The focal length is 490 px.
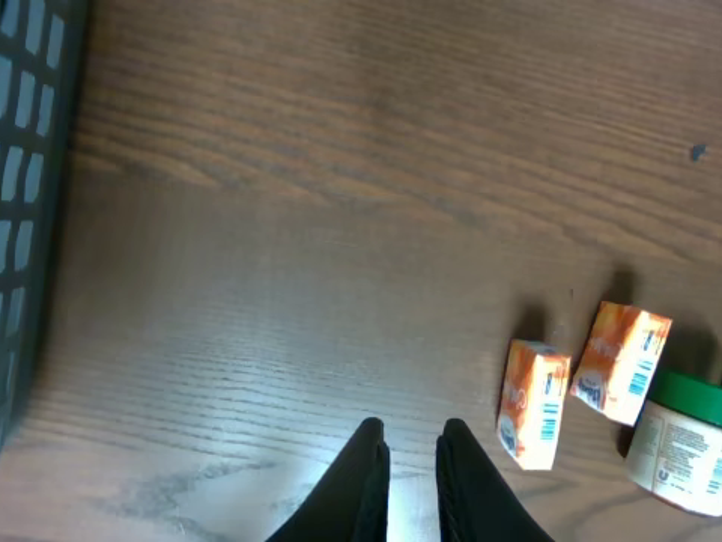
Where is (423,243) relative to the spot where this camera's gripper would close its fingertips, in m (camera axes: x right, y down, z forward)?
(0.036, -0.053, 0.245)

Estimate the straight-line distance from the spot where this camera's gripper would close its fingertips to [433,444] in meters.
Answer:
0.275

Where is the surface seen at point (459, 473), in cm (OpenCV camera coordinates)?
(1.4, 2.9, 7.0)

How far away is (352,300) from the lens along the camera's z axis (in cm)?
34.0

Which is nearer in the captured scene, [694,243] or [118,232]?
[118,232]

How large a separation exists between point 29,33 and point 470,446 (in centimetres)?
27.6

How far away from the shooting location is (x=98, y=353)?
334 millimetres

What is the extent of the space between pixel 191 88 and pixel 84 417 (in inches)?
8.89

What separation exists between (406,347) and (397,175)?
12.0cm

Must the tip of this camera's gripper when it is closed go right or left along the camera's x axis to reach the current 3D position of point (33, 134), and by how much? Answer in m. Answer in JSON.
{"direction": "left", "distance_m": 0.174}

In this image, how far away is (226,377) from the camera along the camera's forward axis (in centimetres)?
33.9

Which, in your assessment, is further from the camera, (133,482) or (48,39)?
(133,482)

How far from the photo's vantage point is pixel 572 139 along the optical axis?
0.341 m

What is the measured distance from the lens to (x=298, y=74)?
0.328 meters

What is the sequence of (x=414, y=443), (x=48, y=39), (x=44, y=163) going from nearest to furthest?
(x=48, y=39)
(x=44, y=163)
(x=414, y=443)

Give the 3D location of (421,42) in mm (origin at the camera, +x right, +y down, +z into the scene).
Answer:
(42, -156, 331)

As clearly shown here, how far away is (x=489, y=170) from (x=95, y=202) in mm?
261

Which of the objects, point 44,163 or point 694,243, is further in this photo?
point 694,243

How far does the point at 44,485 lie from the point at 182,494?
87 millimetres

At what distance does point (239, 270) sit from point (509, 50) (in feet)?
0.789

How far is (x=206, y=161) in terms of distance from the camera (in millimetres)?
329

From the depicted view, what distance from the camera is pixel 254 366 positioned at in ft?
1.114

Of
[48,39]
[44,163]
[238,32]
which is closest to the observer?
[48,39]

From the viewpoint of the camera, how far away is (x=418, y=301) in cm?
34.3

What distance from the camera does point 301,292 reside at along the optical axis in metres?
0.338

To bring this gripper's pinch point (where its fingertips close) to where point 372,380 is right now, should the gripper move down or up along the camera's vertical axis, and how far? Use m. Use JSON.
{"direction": "down", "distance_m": 0.043}

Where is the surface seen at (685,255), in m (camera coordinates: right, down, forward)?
(0.249, -0.012, 0.351)
